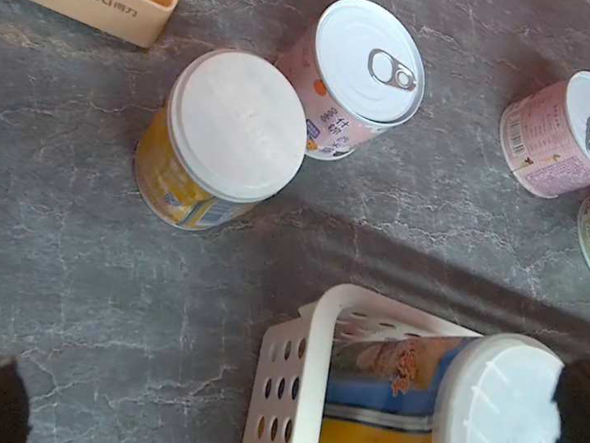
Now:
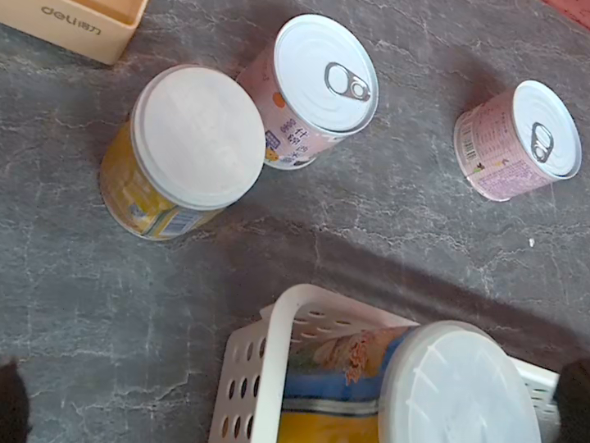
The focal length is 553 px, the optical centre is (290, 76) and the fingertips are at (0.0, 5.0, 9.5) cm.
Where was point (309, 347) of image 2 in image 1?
[351, 349]
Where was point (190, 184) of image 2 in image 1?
[228, 175]
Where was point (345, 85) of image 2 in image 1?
[389, 73]
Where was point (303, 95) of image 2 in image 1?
[346, 83]
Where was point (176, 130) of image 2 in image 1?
[214, 118]
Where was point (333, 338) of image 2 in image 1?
[376, 342]
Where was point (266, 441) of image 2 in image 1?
out of view
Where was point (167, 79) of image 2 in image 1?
[205, 64]
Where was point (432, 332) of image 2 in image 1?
[491, 347]
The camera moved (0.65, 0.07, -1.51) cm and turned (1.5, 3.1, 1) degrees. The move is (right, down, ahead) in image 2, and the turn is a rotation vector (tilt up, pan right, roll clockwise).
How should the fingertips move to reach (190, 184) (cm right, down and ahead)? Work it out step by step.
Same point in image 1: (228, 175)
Lens distortion: small
Without the rotation = (228, 175) rotated by (-1.5, -3.1, -1) degrees = (199, 192)
Disparity in x = 199 - 190 = 9 px, too small to triangulate
Estimated depth ≈ 24.6 cm
Right of the camera ≈ -4.4 cm
Down from the camera ≈ 4.5 cm
From the fingertips = (right, down, depth) - fingertips = (-4.4, 4.5, 24.6) - (0.0, 5.0, 9.5) = (-4.4, -0.5, 15.1) cm
Between the fingers? no
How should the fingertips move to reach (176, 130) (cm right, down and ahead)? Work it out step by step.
Same point in image 1: (214, 118)
Lens distortion: small
Without the rotation = (214, 118) rotated by (-1.5, -3.1, -1) degrees = (184, 135)
Disparity in x = 184 - 176 = 8 px, too small to triangulate
Estimated depth ≈ 25.3 cm
Right of the camera ≈ -5.2 cm
Down from the camera ≈ 2.3 cm
From the fingertips = (right, down, depth) - fingertips = (-5.2, 2.3, 25.3) - (0.0, 5.0, 9.5) = (-5.2, -2.7, 15.8) cm
Between the fingers? no
